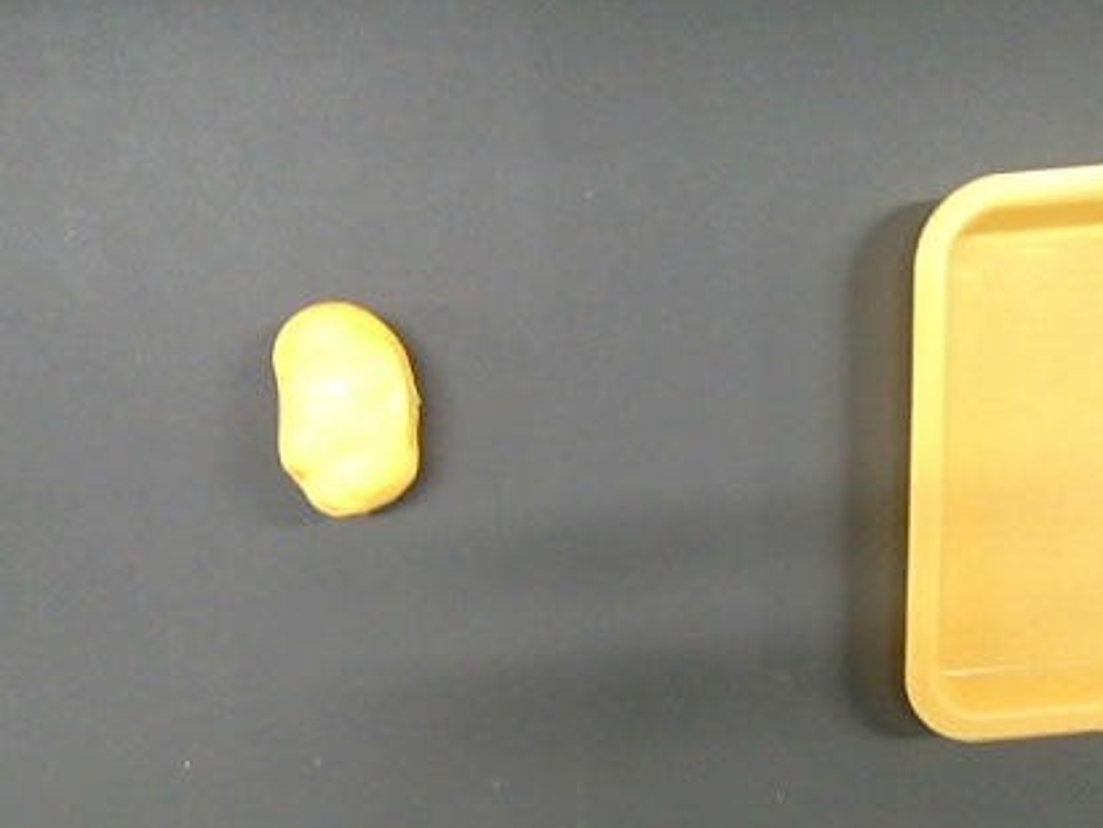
Test: the potato near (x=343, y=412) width greater than 3 inches?
No.
The potato near (x=343, y=412) is how far from the camera (inches)?
The range from the camera to the potato near (x=343, y=412) is 17.3 inches.
Along whichever side is longest, how long is the potato near (x=343, y=412) (inches)?
The longest side of the potato near (x=343, y=412) is approximately 3.6 inches.
